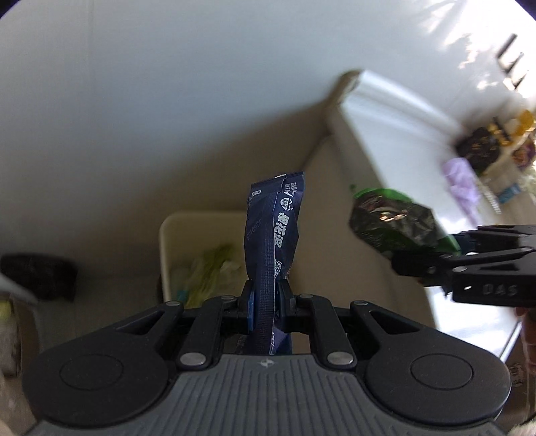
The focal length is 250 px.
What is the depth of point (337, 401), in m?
0.043
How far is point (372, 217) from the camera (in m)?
0.142
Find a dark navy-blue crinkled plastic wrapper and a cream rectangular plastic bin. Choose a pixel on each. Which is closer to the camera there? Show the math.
Dark navy-blue crinkled plastic wrapper: at (274, 200), depth ~ 14.1 cm
Cream rectangular plastic bin: at (187, 233), depth ~ 48.1 cm
Depths: 14.1 < 48.1
Answer: dark navy-blue crinkled plastic wrapper
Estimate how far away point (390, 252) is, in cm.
14.7
